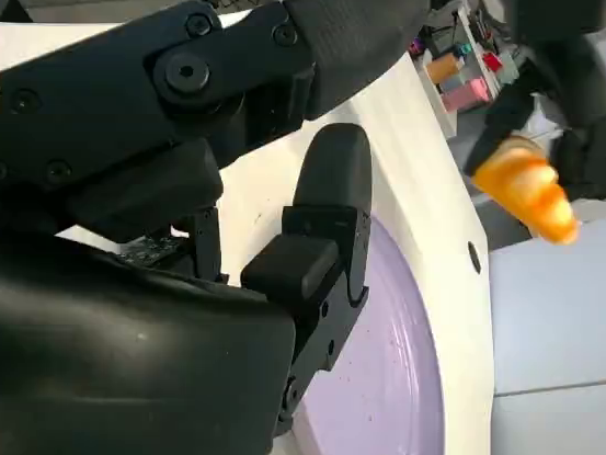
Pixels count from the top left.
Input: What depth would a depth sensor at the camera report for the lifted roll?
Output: 32.6 cm, roughly.
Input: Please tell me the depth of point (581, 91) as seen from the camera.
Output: 30.1 cm, roughly.
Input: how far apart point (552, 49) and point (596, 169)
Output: Straight line: 9.7 cm.
